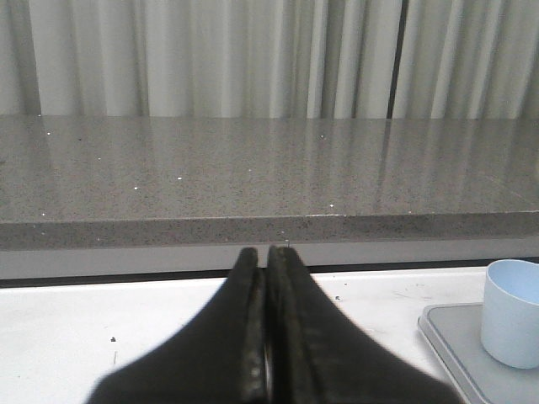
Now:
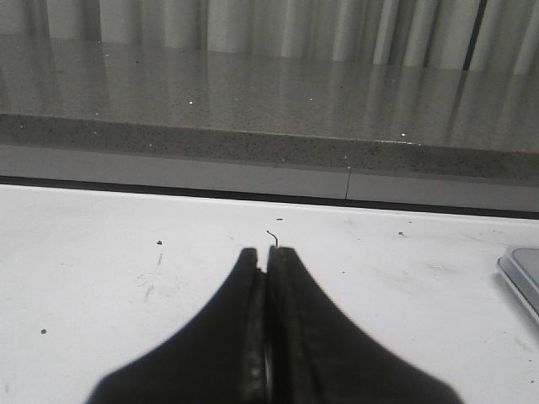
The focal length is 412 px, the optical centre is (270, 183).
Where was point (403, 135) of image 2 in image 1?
[332, 206]
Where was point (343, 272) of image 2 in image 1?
hidden
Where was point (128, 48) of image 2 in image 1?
[70, 121]
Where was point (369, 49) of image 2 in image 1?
[302, 105]
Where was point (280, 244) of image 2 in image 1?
hidden
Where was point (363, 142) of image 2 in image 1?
[296, 218]
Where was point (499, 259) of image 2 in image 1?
[419, 318]
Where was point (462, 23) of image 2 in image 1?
[381, 78]
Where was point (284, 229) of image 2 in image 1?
hidden
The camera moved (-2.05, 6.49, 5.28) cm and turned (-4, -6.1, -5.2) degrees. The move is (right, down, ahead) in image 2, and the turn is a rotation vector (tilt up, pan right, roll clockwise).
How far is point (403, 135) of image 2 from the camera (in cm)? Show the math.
Same point in image 1: (332, 206)
Lens distortion: small
Corrected for the turn = (332, 206) rotated by (4, 6.1, 5.2) degrees = (376, 185)
Shift in y = 185 − 135 = 50 px
Pixels from centre = 185 − 183 = 2 px
Depth = (focal length × move down − pixels from centre × move ahead) / shift = (412 × 6.49 − 2 × 5.28) / 50 = (2673.88 − 10.56) / 50 = 2663.32 / 50 = 53.3 cm
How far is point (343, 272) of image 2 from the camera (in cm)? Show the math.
Same point in image 1: hidden, so can't triangulate
Depth ≈ 42.0 cm
